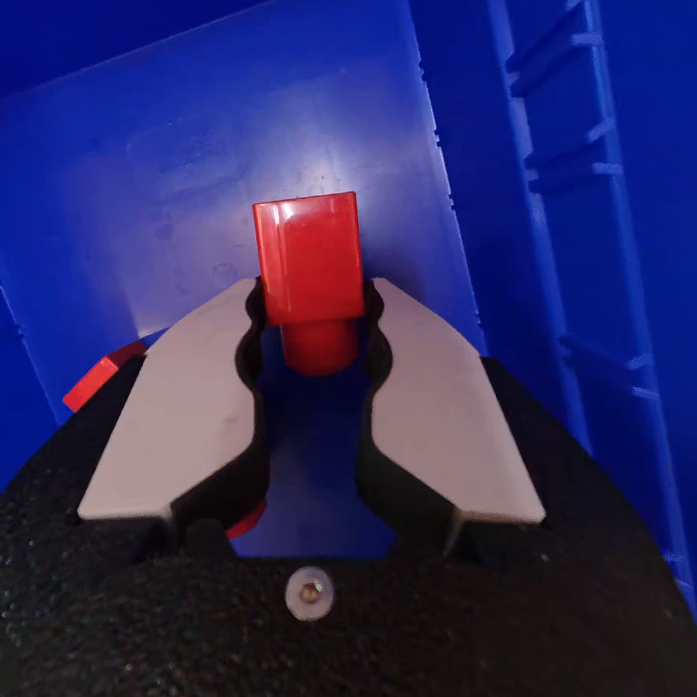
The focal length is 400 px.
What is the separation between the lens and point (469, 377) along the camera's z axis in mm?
90

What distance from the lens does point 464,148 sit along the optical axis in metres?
0.129

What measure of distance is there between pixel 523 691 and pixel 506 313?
10.9 centimetres

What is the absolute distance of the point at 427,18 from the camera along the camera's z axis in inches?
4.86

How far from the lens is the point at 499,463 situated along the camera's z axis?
7.3cm

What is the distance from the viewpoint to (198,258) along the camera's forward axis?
0.498ft

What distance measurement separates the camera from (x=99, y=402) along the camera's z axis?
7.7 centimetres

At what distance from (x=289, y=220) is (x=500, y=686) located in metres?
0.106

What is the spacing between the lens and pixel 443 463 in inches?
2.84

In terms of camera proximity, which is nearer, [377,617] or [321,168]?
[377,617]

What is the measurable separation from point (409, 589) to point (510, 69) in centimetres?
11.0

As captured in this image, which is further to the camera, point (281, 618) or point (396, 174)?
point (396, 174)

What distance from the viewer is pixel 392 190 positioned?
0.492 feet

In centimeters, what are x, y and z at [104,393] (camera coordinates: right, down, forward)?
(-5.0, 0.9, 7.9)

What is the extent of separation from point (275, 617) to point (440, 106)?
14.9 centimetres

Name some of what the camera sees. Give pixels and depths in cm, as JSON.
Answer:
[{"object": "blue box", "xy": [612, 97], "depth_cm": 7.4}, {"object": "red block", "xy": [308, 258], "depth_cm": 11.9}]

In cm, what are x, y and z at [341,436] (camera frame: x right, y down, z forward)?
(-0.4, 3.6, 17.3)
